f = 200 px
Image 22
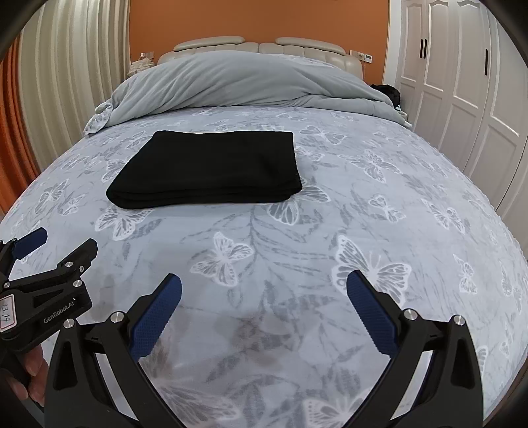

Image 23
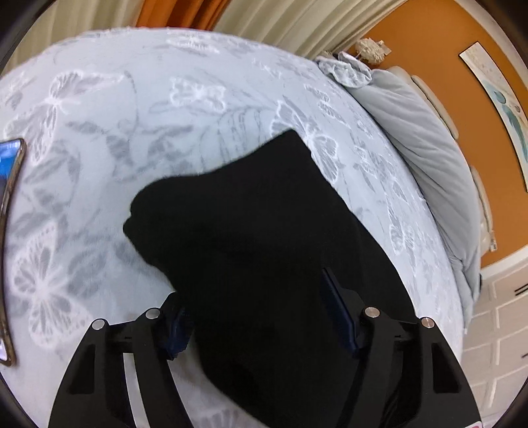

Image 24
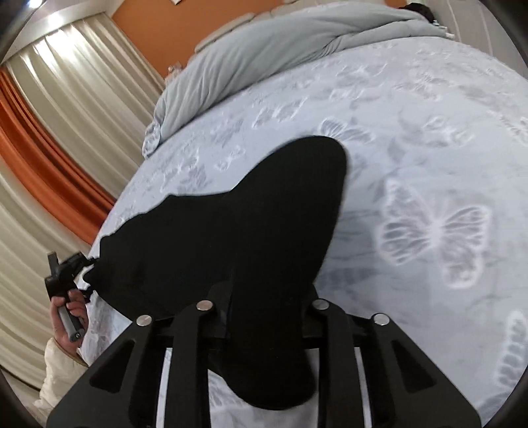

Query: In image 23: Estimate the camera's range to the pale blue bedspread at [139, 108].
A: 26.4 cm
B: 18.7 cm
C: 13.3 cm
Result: C: 13.3 cm
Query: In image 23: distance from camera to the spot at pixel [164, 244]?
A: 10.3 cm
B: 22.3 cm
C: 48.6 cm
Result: A: 10.3 cm
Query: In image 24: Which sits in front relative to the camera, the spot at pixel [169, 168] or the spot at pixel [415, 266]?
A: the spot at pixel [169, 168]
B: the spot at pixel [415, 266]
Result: B: the spot at pixel [415, 266]
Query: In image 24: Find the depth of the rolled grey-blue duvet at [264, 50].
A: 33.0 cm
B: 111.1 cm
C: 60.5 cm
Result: C: 60.5 cm
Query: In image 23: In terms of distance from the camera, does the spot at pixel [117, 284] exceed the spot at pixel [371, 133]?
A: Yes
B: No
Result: B: No
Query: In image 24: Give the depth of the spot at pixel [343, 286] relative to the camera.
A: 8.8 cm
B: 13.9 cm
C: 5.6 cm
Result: B: 13.9 cm
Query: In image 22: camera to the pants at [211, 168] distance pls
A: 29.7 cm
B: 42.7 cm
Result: A: 29.7 cm
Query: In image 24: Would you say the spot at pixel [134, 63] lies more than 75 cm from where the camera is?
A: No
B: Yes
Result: B: Yes
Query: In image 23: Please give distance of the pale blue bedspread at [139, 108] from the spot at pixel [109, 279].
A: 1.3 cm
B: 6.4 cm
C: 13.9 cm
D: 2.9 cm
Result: C: 13.9 cm
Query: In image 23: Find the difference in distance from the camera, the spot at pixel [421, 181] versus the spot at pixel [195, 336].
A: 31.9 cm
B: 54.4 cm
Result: B: 54.4 cm
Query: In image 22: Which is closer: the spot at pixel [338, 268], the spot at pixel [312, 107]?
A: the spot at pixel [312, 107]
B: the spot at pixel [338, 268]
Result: B: the spot at pixel [338, 268]
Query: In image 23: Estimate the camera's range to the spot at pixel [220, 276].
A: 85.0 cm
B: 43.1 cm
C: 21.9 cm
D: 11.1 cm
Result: D: 11.1 cm
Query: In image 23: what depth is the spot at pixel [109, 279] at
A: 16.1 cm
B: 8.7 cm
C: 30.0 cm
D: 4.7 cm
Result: B: 8.7 cm
